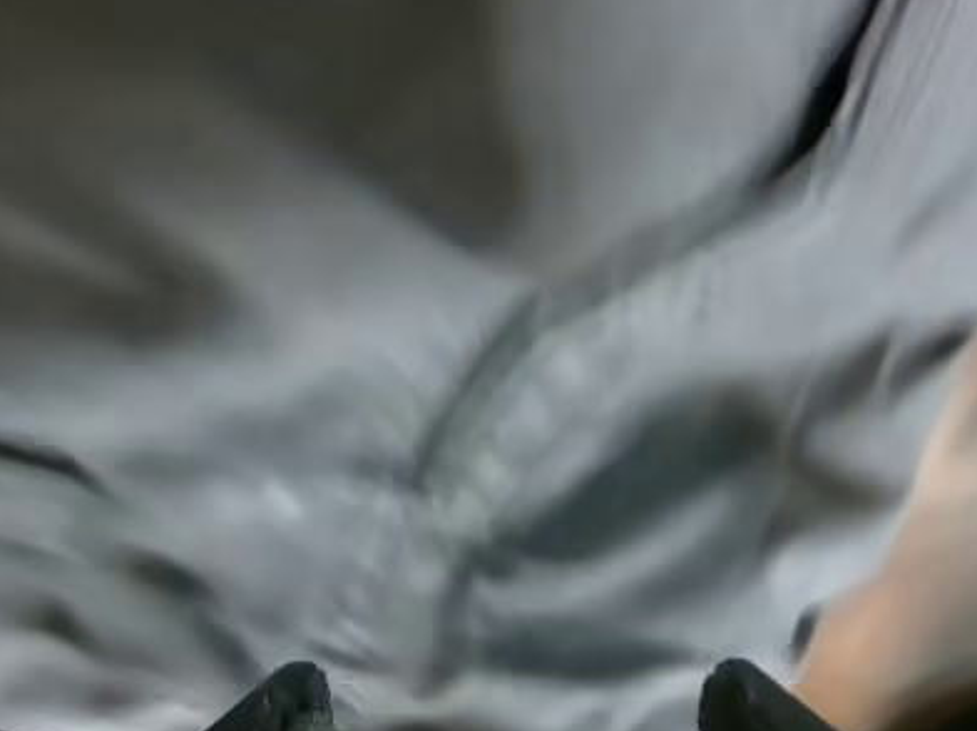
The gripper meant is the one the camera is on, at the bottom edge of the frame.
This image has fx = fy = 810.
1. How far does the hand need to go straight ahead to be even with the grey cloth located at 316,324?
85 mm
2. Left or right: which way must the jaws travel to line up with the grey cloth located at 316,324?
left
